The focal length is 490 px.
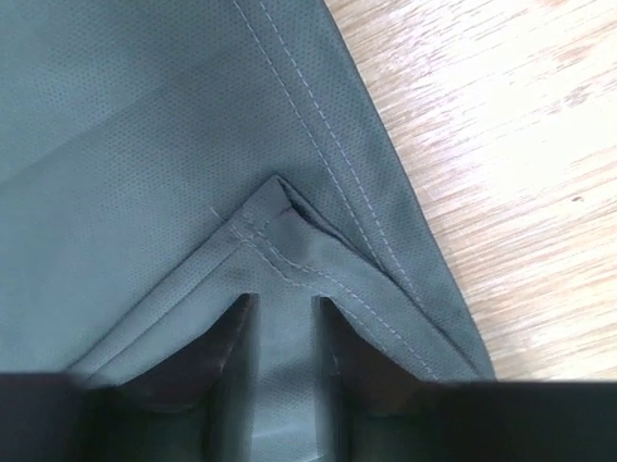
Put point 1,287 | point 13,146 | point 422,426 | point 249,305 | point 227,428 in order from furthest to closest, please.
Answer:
point 1,287 > point 13,146 > point 249,305 > point 227,428 > point 422,426

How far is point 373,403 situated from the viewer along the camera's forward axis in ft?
0.220

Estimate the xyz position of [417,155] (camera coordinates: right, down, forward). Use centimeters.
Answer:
(3.4, -2.3, 15.6)

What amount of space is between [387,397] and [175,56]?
0.116m

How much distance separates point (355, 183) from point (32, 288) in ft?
0.416

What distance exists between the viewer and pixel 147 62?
145 mm

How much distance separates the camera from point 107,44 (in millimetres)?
142

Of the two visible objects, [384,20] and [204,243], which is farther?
[204,243]

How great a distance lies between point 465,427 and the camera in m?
0.036

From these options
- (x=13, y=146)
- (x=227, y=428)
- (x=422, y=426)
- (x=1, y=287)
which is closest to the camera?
(x=422, y=426)

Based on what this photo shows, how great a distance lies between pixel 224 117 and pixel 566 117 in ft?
0.336

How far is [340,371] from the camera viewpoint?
0.087 metres

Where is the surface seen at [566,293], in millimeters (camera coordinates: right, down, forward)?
(92, 23, 178)

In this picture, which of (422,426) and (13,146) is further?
(13,146)

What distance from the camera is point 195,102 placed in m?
0.149

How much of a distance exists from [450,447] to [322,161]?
0.125 m

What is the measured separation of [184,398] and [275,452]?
15.4 cm

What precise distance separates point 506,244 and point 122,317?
0.143 m

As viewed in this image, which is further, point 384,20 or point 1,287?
point 1,287

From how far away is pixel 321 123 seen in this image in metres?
0.152

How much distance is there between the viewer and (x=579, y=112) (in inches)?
5.87

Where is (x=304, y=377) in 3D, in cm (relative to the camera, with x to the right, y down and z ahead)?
(-0.2, 5.8, 19.4)

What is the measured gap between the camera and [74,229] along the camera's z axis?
0.169 metres
